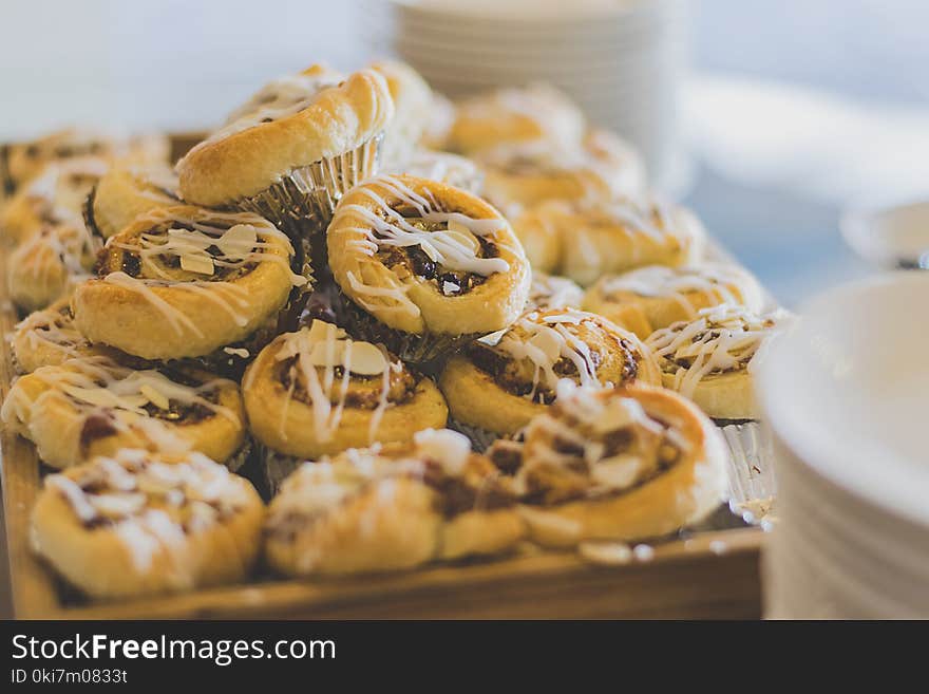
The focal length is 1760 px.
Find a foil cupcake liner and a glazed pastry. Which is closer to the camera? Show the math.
Foil cupcake liner: at (314, 192), depth ≈ 72.0 cm
Glazed pastry: at (392, 510), depth ≈ 58.8 cm
Compare the depths: 58.8 < 72.0
Closer to the camera: glazed pastry
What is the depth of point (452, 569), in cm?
59.4
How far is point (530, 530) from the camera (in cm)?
60.4
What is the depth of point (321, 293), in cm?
72.8
